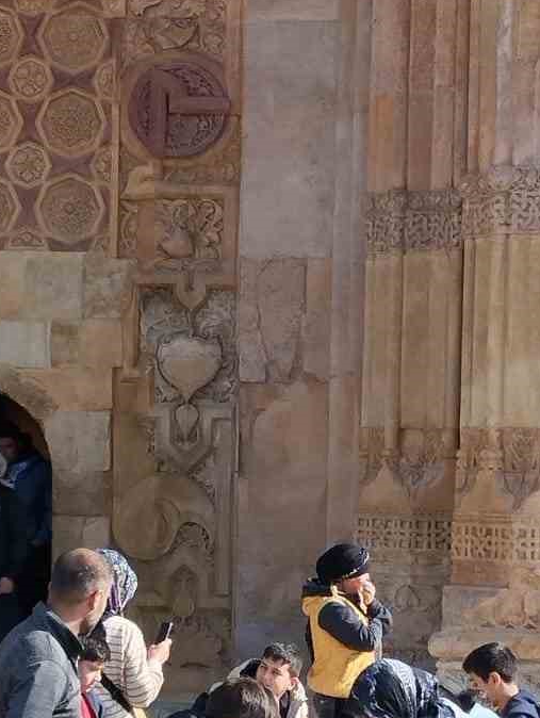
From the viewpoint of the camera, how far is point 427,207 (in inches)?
581

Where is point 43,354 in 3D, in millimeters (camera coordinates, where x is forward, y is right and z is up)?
(15973, -1517, 31)

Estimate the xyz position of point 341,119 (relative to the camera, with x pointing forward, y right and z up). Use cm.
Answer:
(1571, 47, 157)

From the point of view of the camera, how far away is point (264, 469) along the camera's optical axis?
15.7 m

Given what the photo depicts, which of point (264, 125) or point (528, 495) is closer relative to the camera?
point (528, 495)

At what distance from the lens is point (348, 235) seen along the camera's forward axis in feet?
51.0

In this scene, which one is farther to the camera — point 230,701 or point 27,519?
point 27,519

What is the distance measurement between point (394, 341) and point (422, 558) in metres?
1.36

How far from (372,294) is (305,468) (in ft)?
4.71

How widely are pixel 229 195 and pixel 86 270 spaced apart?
108 cm

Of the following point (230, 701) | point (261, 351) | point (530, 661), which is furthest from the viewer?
point (261, 351)

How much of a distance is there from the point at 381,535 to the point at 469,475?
3.63 feet

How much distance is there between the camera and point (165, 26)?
52.5 feet

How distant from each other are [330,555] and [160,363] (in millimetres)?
4683

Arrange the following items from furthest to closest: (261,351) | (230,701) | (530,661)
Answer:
(261,351) > (530,661) > (230,701)

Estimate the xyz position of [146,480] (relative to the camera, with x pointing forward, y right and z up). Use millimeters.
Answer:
(15866, -824, -813)

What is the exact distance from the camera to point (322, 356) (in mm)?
15643

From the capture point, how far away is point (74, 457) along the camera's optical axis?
626 inches

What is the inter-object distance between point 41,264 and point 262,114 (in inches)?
70.4

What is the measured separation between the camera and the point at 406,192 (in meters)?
14.9

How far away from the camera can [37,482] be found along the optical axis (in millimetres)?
15626

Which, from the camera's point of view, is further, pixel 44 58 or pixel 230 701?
pixel 44 58

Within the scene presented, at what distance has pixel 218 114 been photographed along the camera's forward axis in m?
15.9
